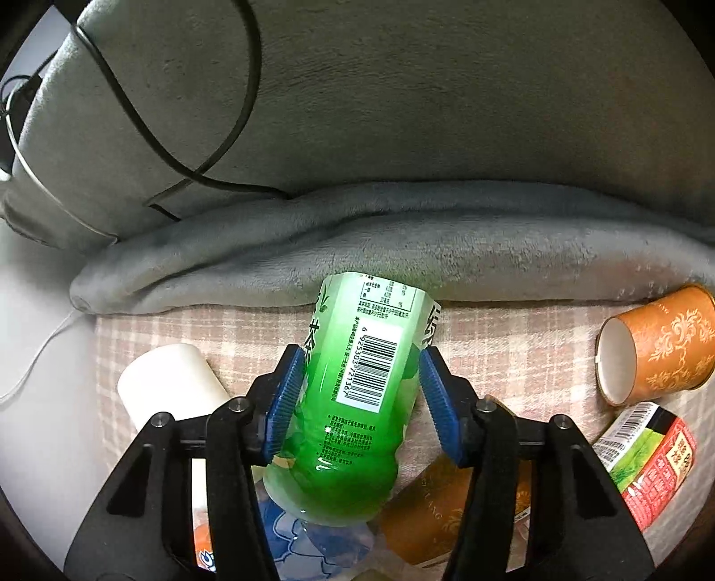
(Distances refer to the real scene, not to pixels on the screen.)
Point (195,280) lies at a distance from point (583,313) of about 0.264 m.
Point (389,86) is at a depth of 0.090 m.
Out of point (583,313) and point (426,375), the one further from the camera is point (583,313).
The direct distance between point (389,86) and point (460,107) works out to 0.032 m.
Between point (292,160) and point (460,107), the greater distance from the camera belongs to point (292,160).
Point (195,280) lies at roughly 0.172 m from the camera.
